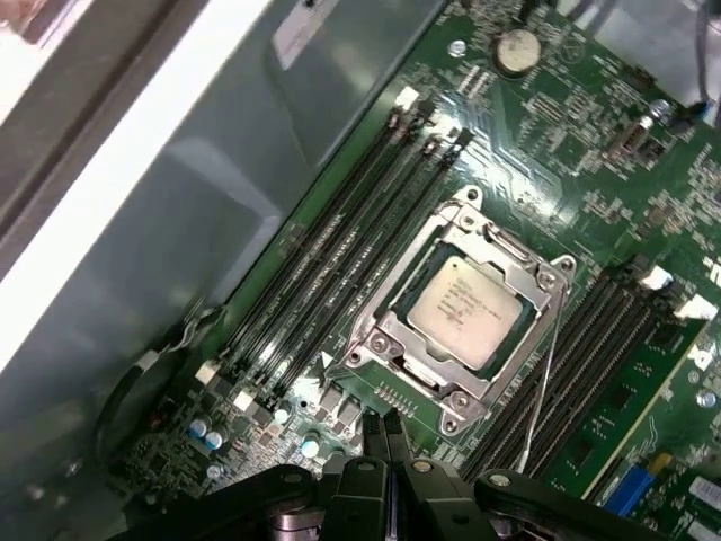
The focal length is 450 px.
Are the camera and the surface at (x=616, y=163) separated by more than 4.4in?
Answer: yep
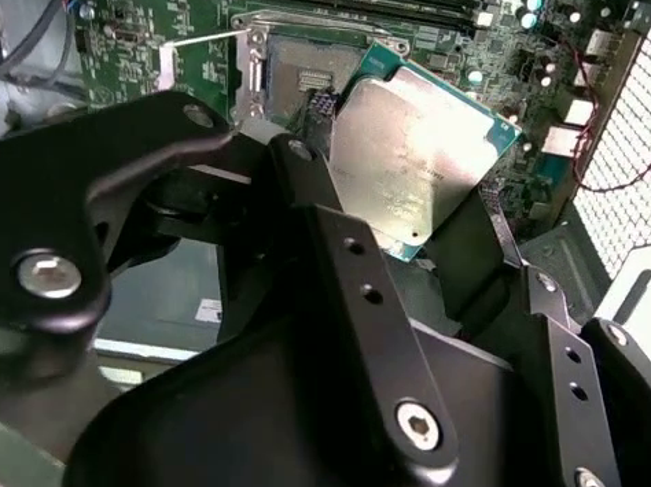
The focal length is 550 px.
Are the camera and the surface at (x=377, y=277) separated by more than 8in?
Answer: nope
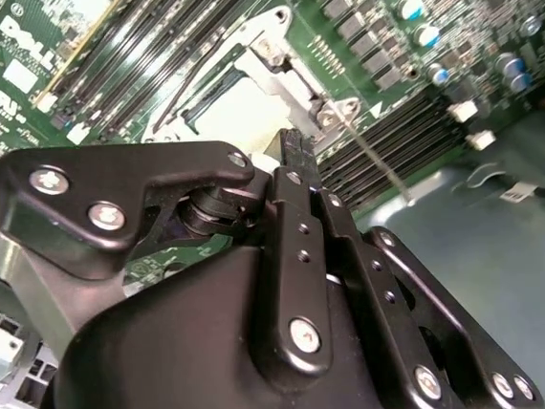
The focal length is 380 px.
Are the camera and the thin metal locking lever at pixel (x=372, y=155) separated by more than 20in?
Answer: nope
